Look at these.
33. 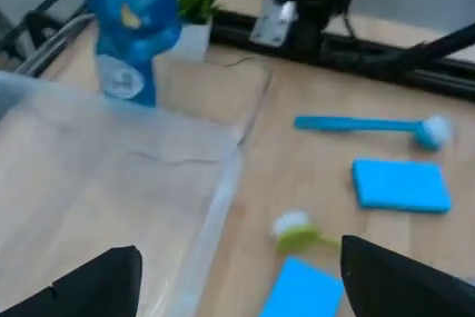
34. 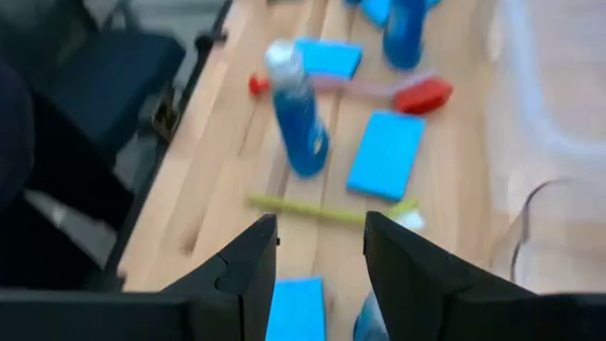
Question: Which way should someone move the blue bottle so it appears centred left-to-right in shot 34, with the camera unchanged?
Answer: left

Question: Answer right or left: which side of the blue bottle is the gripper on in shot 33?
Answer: right

